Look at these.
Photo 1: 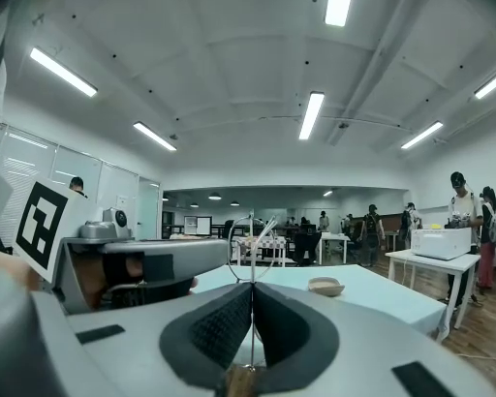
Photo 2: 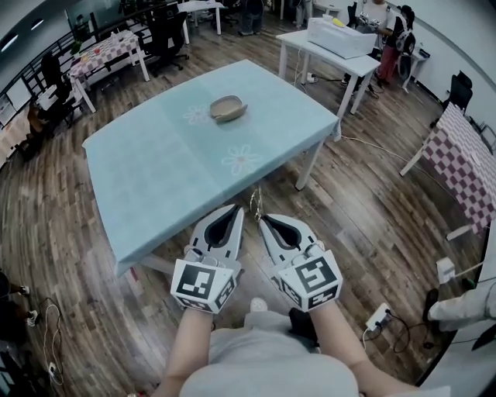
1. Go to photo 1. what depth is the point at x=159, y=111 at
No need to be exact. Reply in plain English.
The point at x=159, y=111 is at a depth of 9 ft.
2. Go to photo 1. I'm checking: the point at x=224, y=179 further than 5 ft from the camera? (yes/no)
yes
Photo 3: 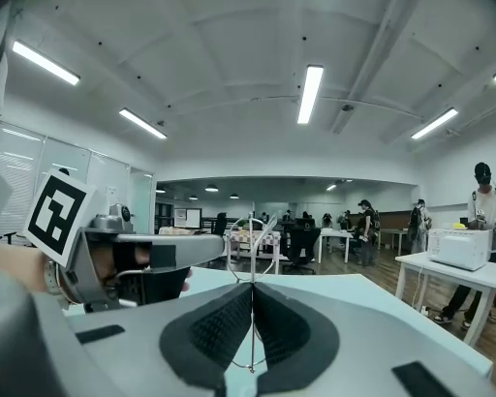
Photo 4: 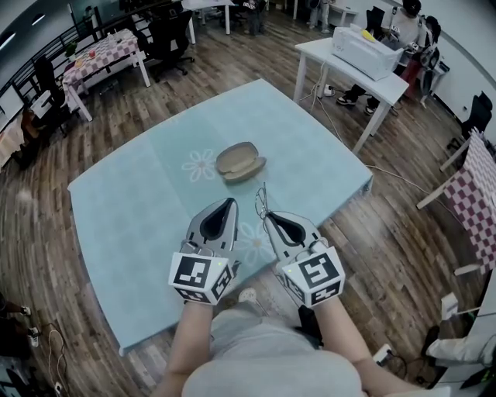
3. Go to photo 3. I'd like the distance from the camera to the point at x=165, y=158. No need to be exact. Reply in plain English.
In camera coordinates, the point at x=165, y=158 has a depth of 14 ft.
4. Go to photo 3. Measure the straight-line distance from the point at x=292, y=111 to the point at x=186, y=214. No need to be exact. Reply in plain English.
The distance separating the point at x=292, y=111 and the point at x=186, y=214 is roughly 11 ft.
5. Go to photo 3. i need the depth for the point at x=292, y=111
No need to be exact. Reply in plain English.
In camera coordinates, the point at x=292, y=111 has a depth of 10 ft.
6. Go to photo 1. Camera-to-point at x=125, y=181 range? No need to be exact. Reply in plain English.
From the look of it, the point at x=125, y=181 is 10 ft from the camera.
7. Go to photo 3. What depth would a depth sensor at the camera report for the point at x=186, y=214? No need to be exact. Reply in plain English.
Looking through the camera, the point at x=186, y=214 is about 10 ft away.
